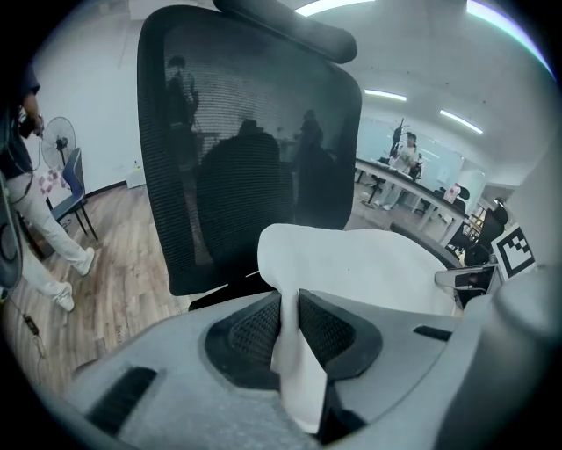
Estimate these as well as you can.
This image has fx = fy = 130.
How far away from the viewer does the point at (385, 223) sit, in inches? 70.7 in
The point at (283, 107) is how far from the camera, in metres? 0.176 m
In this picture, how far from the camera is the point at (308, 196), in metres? 0.264 m
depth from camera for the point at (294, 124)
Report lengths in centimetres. 19.8 cm
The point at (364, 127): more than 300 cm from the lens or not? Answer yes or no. yes
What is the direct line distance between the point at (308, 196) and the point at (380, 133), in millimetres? 5240 mm
